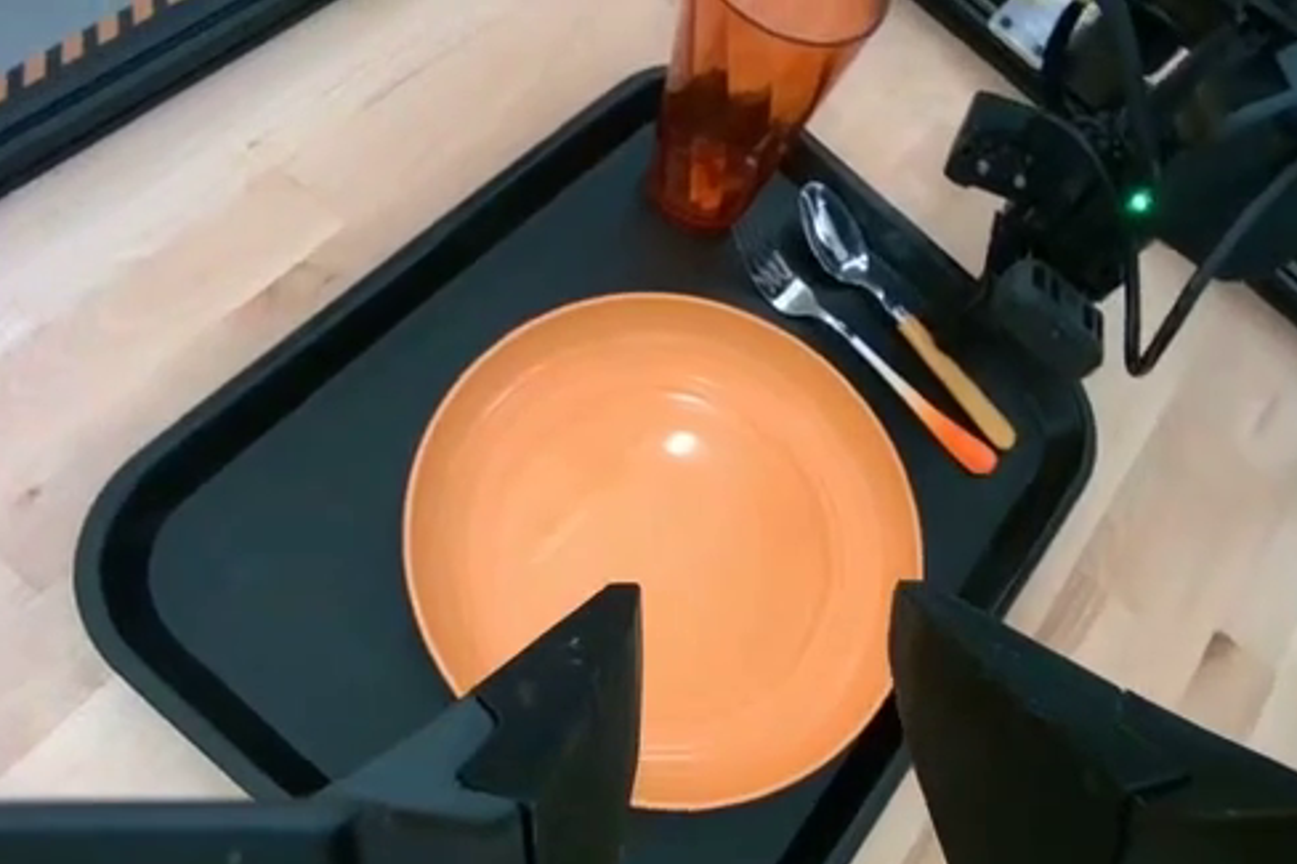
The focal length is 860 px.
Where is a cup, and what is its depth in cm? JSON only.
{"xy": [769, 46], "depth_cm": 36.6}
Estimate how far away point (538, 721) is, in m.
0.069
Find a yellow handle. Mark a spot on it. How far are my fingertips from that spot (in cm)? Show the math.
Where the fingertips would meet: at (775, 633), depth ≈ 11.0 cm
Yellow handle: at (987, 416), depth ≈ 50.0 cm
Ahead = object depth − fingertip depth = 50.0 − 11.0 = 39.0 cm
Right of the fingertips ≈ 16.0 cm
Down from the fingertips ≈ -5.8 cm
Total distance = √(ahead² + right² + down²) = √(39.0² + 16.0² + (-5.8)²) = 42.6 cm
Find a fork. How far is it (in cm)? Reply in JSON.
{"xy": [785, 291], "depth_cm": 49.6}
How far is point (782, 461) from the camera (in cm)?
45.6
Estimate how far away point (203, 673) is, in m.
0.360
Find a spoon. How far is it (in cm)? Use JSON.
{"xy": [827, 221], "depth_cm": 51.1}
